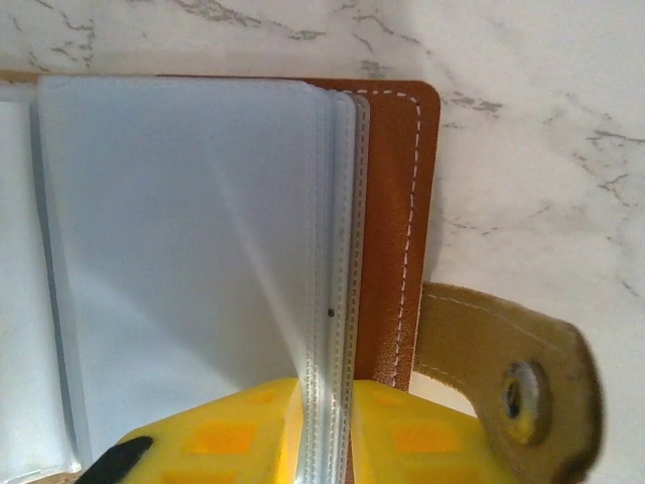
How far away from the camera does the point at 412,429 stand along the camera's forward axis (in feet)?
0.224

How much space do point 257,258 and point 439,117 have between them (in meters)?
0.048

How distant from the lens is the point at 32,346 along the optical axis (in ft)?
0.310

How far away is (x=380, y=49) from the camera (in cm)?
8.1

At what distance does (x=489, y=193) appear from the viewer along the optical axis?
8.4 centimetres

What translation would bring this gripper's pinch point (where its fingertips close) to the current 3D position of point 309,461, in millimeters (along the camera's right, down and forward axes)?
(-4, 15, 1)

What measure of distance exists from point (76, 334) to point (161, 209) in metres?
0.038

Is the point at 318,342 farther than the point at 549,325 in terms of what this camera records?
Yes

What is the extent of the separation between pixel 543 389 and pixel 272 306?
0.175 ft

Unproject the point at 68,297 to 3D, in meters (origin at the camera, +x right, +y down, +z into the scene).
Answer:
(-0.059, 0.012, 0.092)

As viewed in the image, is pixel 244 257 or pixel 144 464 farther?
pixel 244 257

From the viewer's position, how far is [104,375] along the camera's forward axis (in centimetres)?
9.4

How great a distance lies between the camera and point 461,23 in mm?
78

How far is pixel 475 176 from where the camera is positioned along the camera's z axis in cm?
8.4

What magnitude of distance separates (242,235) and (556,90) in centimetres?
7.1

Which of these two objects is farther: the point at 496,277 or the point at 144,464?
the point at 496,277

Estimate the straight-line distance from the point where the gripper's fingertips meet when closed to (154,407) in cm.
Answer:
4.1

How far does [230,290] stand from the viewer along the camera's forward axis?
88 mm

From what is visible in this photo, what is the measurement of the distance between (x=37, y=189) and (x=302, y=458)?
8.7 cm

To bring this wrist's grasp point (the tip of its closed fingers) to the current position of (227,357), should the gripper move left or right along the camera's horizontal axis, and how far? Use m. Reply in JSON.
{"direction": "left", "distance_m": 0.022}

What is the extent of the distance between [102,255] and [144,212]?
14 mm

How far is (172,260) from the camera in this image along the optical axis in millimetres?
88

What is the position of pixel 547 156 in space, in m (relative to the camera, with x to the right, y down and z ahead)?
(0.047, -0.018, 0.081)

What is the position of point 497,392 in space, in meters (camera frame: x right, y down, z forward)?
(0.029, 0.025, 0.066)
